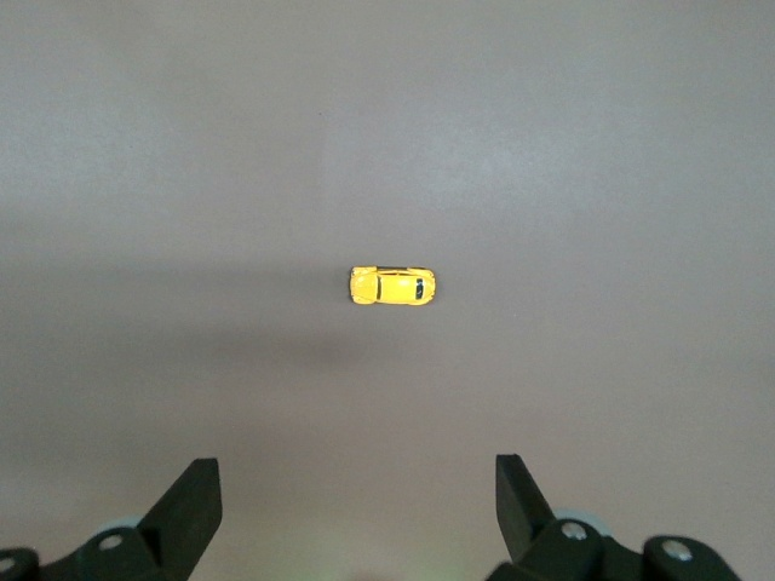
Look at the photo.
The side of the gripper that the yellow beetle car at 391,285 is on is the right.
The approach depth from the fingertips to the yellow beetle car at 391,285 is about 41.1cm.
